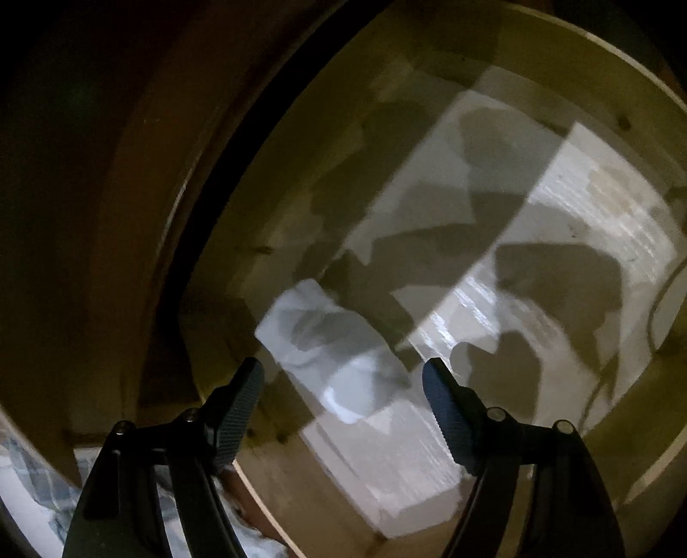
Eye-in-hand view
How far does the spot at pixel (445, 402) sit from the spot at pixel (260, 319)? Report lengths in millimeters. about 159 millimeters
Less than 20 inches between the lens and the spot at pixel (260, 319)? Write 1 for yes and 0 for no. 1
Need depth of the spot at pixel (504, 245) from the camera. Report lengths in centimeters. about 11.4 centimeters
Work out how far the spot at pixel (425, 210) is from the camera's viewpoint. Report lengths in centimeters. about 13.9 centimeters
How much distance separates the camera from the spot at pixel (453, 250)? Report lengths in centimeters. about 12.9 centimeters
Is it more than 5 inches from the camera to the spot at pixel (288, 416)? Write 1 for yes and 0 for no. 1
